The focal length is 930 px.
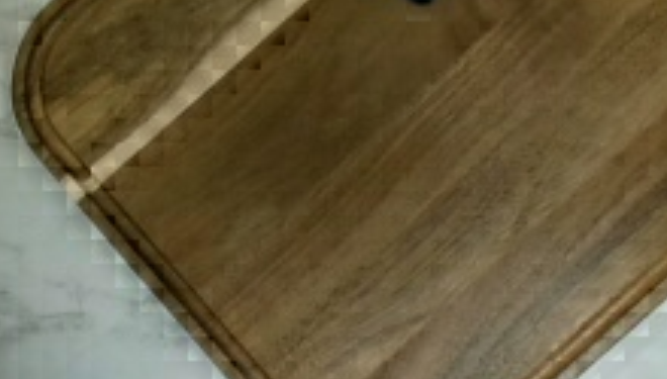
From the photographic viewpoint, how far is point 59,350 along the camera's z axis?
1.556 ft

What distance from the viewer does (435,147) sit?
1.477 ft

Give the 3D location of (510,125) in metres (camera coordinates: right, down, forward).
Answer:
(0.085, -0.031, 0.447)

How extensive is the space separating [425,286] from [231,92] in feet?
0.444

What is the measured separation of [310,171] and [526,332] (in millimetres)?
129

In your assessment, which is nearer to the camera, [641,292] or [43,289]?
[641,292]

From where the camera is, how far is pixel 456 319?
0.437 m

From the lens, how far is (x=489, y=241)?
0.440 metres

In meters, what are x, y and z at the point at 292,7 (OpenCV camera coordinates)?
(-0.020, -0.090, 0.469)

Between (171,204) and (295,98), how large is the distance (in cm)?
8.0

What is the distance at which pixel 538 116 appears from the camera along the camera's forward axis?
0.446 metres

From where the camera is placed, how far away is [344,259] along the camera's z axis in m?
0.448

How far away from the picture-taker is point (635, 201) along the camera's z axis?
0.436 m

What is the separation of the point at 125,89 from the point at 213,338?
5.19 inches

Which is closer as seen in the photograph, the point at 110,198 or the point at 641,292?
the point at 641,292

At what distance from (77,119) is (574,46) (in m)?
0.248

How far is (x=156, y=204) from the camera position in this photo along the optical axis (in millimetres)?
465

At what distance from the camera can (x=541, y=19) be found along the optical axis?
0.452m

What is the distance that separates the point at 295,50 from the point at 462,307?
0.494 ft

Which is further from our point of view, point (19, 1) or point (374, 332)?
point (19, 1)

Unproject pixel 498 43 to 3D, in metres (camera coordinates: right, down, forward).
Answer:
(0.080, -0.071, 0.453)
